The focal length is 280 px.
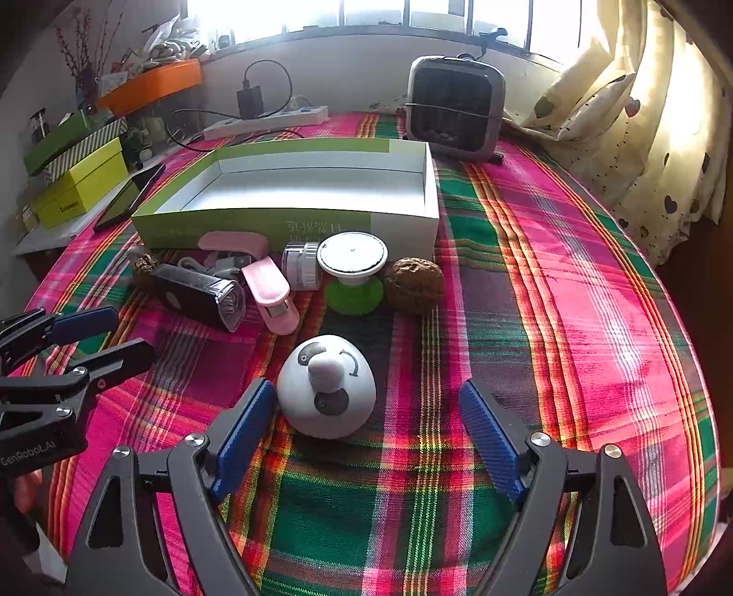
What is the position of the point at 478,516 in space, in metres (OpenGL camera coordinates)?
(0.044, -0.082, -0.081)

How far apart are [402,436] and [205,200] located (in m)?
0.28

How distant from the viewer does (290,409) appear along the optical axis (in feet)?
0.33

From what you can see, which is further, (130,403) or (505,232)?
(505,232)

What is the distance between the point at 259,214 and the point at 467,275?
0.434 feet

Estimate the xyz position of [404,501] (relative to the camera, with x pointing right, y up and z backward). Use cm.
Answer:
(1.5, -7.4, -8.8)

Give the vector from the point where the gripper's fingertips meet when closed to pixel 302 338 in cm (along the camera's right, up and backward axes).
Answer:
(-3.2, 2.1, -0.9)

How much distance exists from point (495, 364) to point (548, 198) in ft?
0.80

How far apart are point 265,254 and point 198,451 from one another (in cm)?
12.5

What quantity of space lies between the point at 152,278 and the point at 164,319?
2.7 cm

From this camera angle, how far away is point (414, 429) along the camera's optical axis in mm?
108

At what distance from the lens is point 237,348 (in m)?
0.13

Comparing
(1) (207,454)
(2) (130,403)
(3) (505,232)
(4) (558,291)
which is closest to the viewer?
(1) (207,454)

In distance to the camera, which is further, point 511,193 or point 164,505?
point 511,193

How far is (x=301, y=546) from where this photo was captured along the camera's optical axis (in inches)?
2.96

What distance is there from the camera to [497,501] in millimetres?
84

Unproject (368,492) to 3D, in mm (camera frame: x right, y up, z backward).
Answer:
(1, -70, -90)

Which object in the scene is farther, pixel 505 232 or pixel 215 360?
pixel 505 232

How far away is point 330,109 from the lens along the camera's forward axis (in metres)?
0.53

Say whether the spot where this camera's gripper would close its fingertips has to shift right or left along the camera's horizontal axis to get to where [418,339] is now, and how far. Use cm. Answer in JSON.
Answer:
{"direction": "right", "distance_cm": 2.6}

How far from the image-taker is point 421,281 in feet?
0.43

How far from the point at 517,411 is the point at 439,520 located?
0.06 metres

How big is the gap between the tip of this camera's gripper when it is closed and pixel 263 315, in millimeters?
60

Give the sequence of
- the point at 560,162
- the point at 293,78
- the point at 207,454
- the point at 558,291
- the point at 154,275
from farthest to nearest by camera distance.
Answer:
the point at 293,78 > the point at 560,162 > the point at 558,291 > the point at 154,275 > the point at 207,454

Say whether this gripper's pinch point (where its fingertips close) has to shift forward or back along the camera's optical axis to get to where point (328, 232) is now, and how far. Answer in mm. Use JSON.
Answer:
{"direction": "forward", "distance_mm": 30}

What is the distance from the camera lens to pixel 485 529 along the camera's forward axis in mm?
77

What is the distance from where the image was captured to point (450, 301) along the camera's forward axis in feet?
0.50
